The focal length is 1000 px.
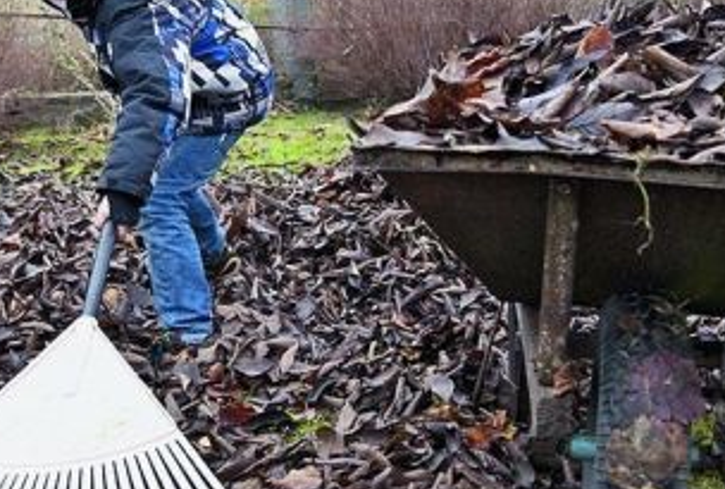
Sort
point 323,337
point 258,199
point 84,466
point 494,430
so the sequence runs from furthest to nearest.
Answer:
point 258,199
point 323,337
point 494,430
point 84,466

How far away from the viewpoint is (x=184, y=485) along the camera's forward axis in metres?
2.34

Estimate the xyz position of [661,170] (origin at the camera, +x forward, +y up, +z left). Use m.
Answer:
(1.89, 0.14, -0.57)

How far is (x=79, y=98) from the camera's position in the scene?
931cm

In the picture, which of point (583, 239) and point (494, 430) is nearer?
point (583, 239)

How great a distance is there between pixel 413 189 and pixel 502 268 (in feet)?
1.27

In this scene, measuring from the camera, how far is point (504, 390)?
9.90ft

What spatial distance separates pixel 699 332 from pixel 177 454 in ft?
7.36

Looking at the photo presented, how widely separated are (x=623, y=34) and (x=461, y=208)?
2.68 feet

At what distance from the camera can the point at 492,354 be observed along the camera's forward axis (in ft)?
10.9

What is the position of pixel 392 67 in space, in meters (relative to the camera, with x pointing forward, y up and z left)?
(9.43, 1.68, -0.29)

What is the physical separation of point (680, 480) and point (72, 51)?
8579 millimetres

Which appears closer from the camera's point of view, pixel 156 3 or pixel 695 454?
pixel 695 454

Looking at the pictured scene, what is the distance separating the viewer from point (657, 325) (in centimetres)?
212

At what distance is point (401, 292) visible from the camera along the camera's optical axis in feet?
13.2

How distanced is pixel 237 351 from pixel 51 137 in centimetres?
606

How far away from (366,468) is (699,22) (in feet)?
4.83

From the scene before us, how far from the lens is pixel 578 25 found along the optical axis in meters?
2.72

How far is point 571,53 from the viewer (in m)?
2.56

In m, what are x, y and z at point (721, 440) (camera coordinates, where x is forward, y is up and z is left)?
(2.29, -0.45, -0.83)

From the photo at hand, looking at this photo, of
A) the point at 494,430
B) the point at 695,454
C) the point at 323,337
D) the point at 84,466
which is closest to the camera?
the point at 695,454

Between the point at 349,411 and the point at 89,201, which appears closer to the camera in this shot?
the point at 349,411

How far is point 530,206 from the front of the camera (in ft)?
6.87
